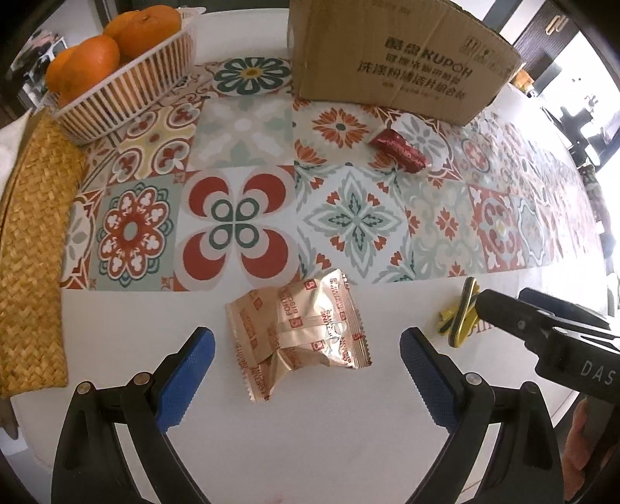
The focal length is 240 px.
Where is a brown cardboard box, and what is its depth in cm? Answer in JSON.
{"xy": [427, 76], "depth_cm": 15.7}
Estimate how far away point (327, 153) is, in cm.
19.0
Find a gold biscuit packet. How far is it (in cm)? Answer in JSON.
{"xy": [293, 326], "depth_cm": 12.4}
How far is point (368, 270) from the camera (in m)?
0.172
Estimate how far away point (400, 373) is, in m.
0.157
